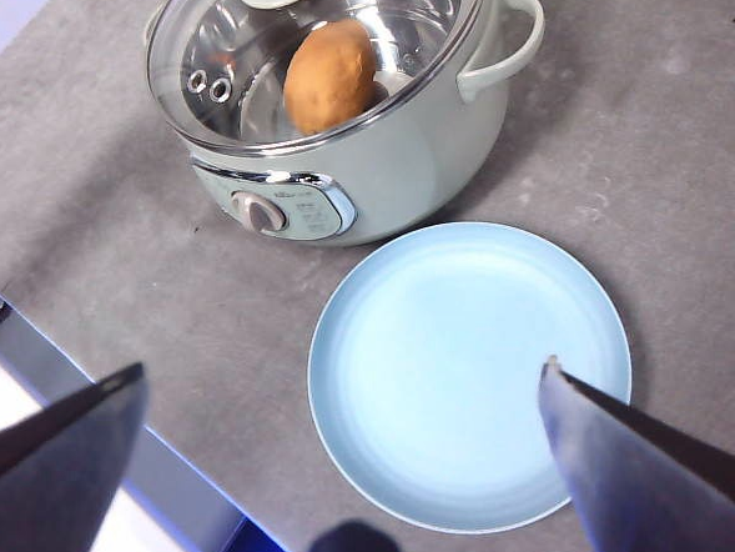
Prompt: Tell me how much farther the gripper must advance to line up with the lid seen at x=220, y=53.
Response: 35.3 centimetres from the fingertips.

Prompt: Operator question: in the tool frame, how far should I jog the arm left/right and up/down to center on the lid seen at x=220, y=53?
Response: The sideways and vertical offset from the gripper's axis to the lid seen at x=220, y=53 is 9.6 centimetres to the left and 7.0 centimetres up.

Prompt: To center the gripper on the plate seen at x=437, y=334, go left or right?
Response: Right for the plate seen at x=437, y=334.

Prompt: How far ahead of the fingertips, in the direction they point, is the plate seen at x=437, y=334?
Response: I'd say 22.9 centimetres.

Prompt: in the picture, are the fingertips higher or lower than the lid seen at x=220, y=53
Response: In the picture, the fingertips appear lower than the lid seen at x=220, y=53.

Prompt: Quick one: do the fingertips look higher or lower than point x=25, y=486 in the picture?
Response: The fingertips are higher in the picture.

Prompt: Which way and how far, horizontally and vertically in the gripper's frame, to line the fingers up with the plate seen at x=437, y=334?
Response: It's 6.4 centimetres to the right and 10.9 centimetres down in the gripper's frame.

